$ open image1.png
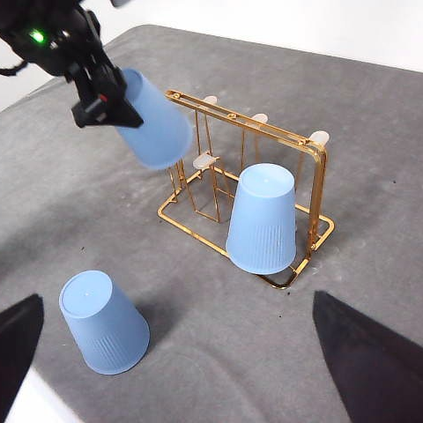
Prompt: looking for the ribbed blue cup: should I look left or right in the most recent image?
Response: Left.

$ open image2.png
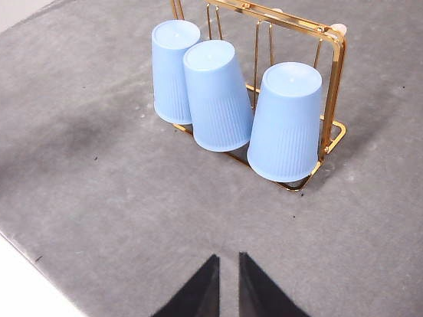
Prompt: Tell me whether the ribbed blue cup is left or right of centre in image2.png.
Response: Right.

